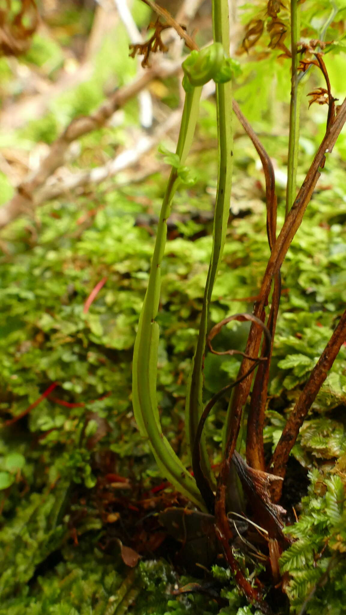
Compute the depth of the thin red stalk seen at 261,392 in camera coordinates. Answer in centimetres. Round it.

about 12 cm

Compute the depth of the brown frond tip seen at 150,43 in camera coordinates. Answer in centimetres. Round it.

about 11 cm

Compute the depth of the young fern frond seen at 151,329 in camera coordinates. Answer in centimetres. Round it.

about 11 cm

Compute the depth of the point at 144,495 in camera coordinates. Answer in centimetres. Round it.

about 15 cm

Compute the depth of the point at 278,390 in camera coordinates. Answer in centimetres. Round it.

about 15 cm

Compute the depth of the point at 193,522 in camera coordinates. Answer in centimetres. Round it.

about 12 cm

How far is the young fern frond seen at 151,329 away from the brown frond tip seen at 150,43? Answer in centimetres. Round it.

about 7 cm

